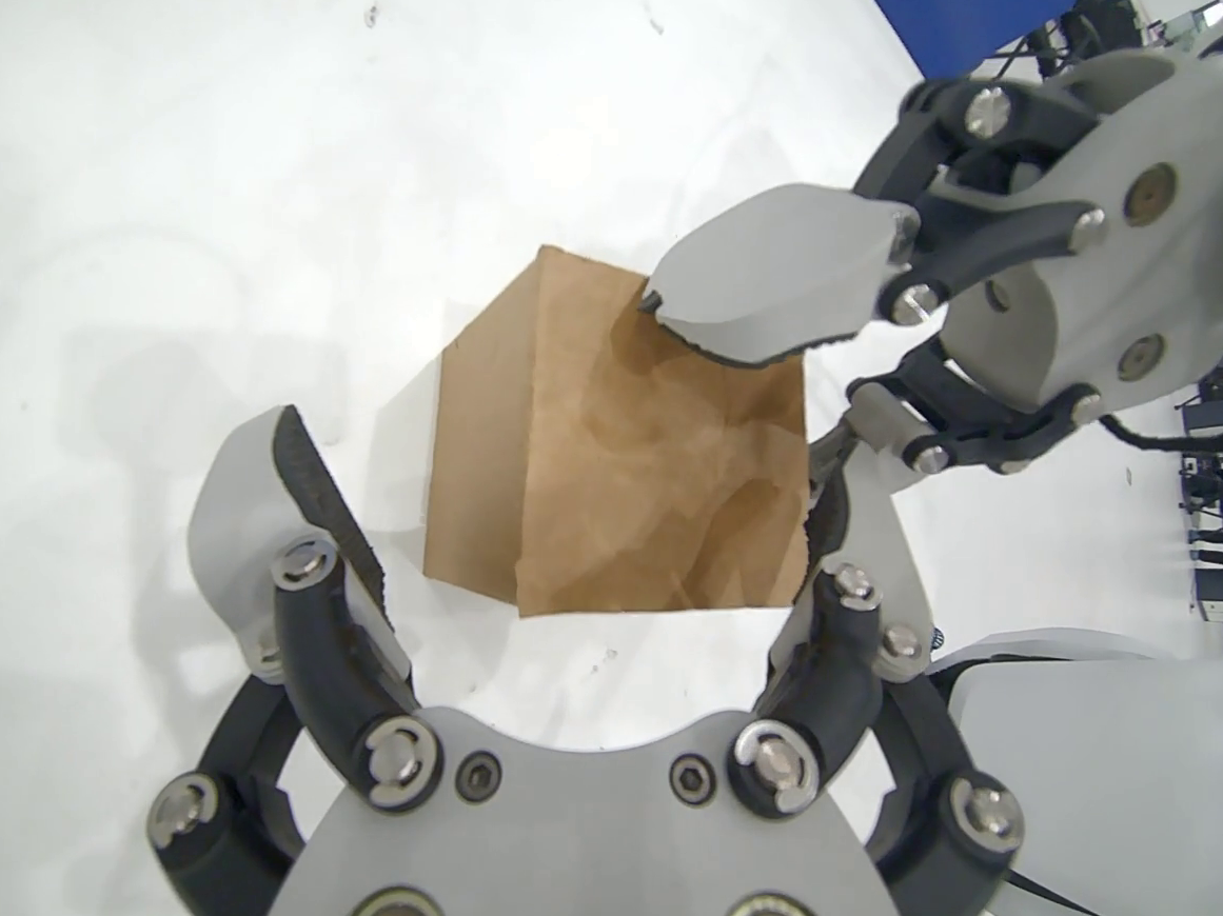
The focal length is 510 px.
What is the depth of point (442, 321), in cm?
18.2
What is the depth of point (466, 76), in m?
0.202
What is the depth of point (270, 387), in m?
0.150
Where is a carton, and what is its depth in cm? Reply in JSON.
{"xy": [644, 447], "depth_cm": 11.4}
